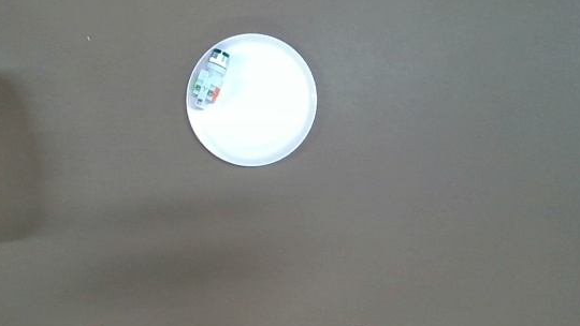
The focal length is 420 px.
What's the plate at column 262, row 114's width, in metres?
0.184m
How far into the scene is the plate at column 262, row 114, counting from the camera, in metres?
0.602m
